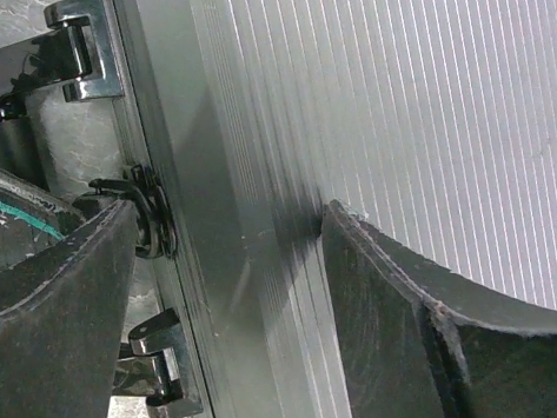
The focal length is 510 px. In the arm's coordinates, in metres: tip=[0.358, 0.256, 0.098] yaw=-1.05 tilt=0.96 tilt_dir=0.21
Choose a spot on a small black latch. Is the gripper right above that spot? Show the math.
Small black latch: at (140, 188)
Going straight down, the gripper lands at: (227, 209)
Error right in the image ≈ -0.018 m
Error up in the image ≈ 0.005 m
Image right, in the arm's axes = (cos(yaw), sin(yaw)) = (cos(-1.05), sin(-1.05)) = (0.498, -0.867)
Image up, in the arm's axes = (-sin(yaw), cos(yaw)) = (0.867, 0.498)
Move = error right · image right + error up · image up = -0.018 · (0.498, -0.867) + 0.005 · (0.867, 0.498) = (-0.005, 0.018) m
Goal = tip + move = (0.358, 0.256) + (-0.005, 0.018) = (0.353, 0.274) m
Distance to move = √((-0.005)² + 0.018²) = 0.019 m
Lined up (within 0.02 m)? 0.019 < 0.02, so yes
